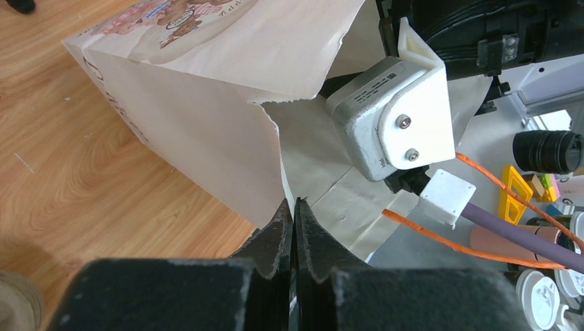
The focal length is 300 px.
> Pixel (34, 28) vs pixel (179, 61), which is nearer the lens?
Pixel (179, 61)
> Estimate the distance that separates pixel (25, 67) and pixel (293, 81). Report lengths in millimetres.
Approximately 331 millimetres
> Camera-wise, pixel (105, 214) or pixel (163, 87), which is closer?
Pixel (163, 87)
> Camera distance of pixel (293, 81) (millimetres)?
Approximately 84 millimetres
